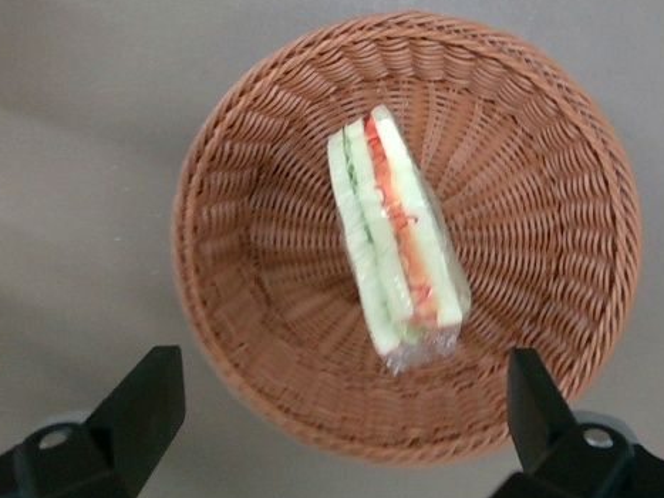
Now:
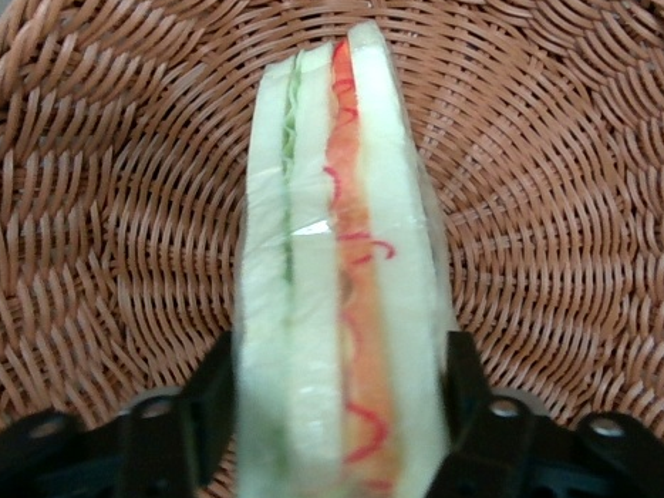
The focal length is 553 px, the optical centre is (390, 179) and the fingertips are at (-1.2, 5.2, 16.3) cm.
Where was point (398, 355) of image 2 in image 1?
[427, 261]
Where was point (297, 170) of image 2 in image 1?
[361, 190]
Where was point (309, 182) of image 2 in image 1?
[369, 195]
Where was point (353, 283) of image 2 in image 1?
[401, 236]
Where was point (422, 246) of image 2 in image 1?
[430, 215]
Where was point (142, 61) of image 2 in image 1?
[259, 145]
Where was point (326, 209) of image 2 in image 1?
[381, 206]
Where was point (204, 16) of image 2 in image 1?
[288, 114]
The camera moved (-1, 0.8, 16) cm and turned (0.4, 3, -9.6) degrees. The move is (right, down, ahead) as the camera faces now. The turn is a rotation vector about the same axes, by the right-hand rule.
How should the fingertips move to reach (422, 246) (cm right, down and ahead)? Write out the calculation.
Same point in image 1: (430, 215)
Lens distortion: small, but the shift is too small to rely on once the turn is undone
Depth by eye ≈ 15.0 cm
Right of the camera = (x - centre x) × depth / focal length = (422 - 390) × 15.0 / 553 = 0.9 cm
Down from the camera = (y - centre y) × depth / focal length = (246 - 179) × 15.0 / 553 = 1.8 cm
From the fingertips = (right, down, depth) - fingertips = (0.9, 1.8, 15.0) - (-1.2, 5.2, 16.3) = (2.1, -3.4, -1.3) cm
Is that point where the fingertips would close? no
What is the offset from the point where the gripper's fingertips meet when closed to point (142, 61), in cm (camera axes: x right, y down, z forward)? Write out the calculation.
Same point in image 1: (259, 145)
Lens distortion: small
With the camera's turn undone = (259, 145) rotated by (-0.4, -3, 9.6) degrees = (236, 124)
Shift in x = 236 - 142 = 94 px
Pixels from centre = 236 - 390 = -154 px
Depth = (focal length × move right - pixels from centre × move ahead) / shift = (553 × (-1) - (-154) × 16) / 94 = (-553 - (-2464)) / 94 = 1911 / 94 = 20.3 cm
Right of the camera = (x - centre x) × depth / focal length = (142 - 390) × 20.3 / 553 = -9.1 cm
Down from the camera = (y - centre y) × depth / focal length = (61 - 179) × 20.3 / 553 = -4.3 cm
From the fingertips = (right, down, depth) - fingertips = (-9.1, -4.3, 20.3) - (-1.2, 5.2, 16.3) = (-7.9, -9.5, 4.0) cm
Is that point where the fingertips would close? no
